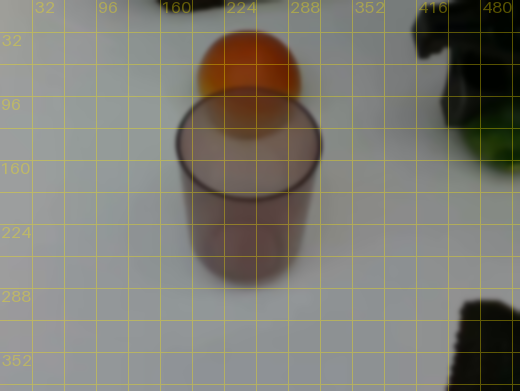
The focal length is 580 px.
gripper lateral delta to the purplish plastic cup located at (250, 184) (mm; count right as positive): 28
